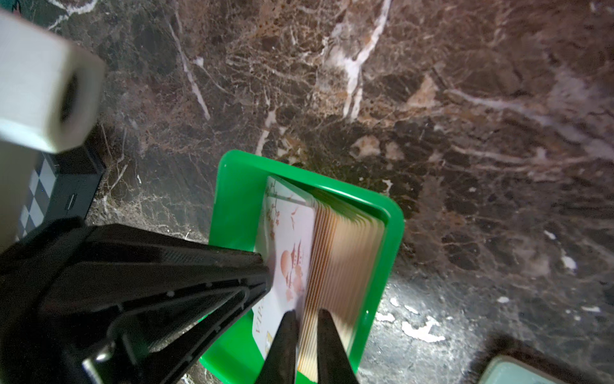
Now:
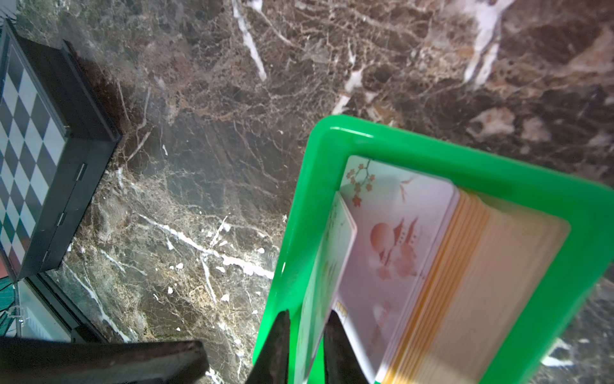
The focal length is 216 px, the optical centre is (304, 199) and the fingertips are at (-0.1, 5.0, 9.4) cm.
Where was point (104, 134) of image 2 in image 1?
[90, 168]
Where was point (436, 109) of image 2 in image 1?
[328, 138]
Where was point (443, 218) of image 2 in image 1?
[311, 236]
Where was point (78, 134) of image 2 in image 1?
[67, 170]
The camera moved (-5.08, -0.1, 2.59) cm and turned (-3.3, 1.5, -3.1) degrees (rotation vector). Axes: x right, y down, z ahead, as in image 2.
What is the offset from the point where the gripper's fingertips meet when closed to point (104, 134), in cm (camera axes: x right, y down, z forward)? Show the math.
Match in image 1: (90, 168)
Lens distortion: small
With the camera's turn undone = (90, 168) rotated by (3.3, -1.5, 3.1) degrees = (78, 142)
Parallax in x = 78 - 104 = -26 px
Pixels from centre = 78 - 304 = -226 px
Depth = (focal length × move right - pixels from centre × move ahead) / parallax = (216 × (-5.08) - (-226) × 2.59) / (-26) = (-1097.28 - (-585.34)) / (-26) = -511.94 / (-26) = 19.7 cm
Right of the camera ≈ -18.4 cm
Down from the camera ≈ -5.6 cm
Offset = (right, down, depth) - fingertips = (-18.4, -5.6, 19.7) - (-0.1, 5.0, 9.4) = (-18.3, -10.6, 10.3) cm
Would closing now pinch that exact spot? no
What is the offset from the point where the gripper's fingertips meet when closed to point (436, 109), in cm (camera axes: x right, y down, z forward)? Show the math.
Match in image 1: (328, 138)
Lens distortion: small
With the camera's turn undone = (328, 138) rotated by (3.3, -1.5, 3.1) degrees = (326, 126)
Parallax in x = 326 - 436 = -110 px
Pixels from centre = 326 - 304 = 22 px
Depth = (focal length × move right - pixels from centre × move ahead) / parallax = (216 × (-5.08) - 22 × 2.59) / (-110) = (-1097.28 - 56.98) / (-110) = -1154.26 / (-110) = 10.5 cm
Right of the camera ≈ 6.4 cm
Down from the camera ≈ -4.1 cm
Offset = (right, down, depth) - fingertips = (6.4, -4.1, 10.5) - (-0.1, 5.0, 9.4) = (6.5, -9.1, 1.1) cm
Would closing now pinch that exact spot? no
